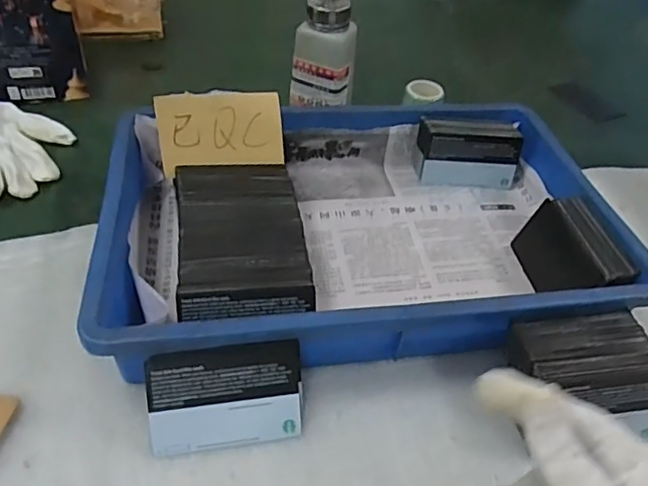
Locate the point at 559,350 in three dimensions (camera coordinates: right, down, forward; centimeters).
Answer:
(14.2, 6.5, 33.7)

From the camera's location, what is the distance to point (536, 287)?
1.421 ft

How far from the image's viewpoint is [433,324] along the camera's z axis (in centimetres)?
34.9

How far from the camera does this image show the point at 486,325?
355 mm

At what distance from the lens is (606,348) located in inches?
13.36

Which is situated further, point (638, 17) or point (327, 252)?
point (638, 17)

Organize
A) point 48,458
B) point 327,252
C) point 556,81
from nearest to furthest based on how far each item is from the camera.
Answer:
1. point 48,458
2. point 327,252
3. point 556,81

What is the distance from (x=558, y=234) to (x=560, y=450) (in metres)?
0.234

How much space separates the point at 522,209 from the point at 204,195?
11.01 inches

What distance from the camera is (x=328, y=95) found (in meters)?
0.553

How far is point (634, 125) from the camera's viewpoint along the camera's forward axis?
666 mm

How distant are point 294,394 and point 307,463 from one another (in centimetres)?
4.0

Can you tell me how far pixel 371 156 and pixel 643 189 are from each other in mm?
260

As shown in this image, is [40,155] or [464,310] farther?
[40,155]

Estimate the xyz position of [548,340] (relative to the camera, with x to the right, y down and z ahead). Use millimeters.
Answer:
(137, 59, 341)

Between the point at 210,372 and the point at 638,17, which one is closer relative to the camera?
the point at 210,372

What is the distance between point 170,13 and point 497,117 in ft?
1.526

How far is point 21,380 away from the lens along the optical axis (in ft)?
1.161

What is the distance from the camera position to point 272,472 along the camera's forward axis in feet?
1.077

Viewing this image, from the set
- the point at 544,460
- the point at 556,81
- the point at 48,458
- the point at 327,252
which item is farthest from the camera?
the point at 556,81

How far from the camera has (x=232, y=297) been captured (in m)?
0.357

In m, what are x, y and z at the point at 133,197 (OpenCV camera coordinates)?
(-0.145, -0.035, 0.437)

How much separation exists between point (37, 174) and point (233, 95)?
195 millimetres
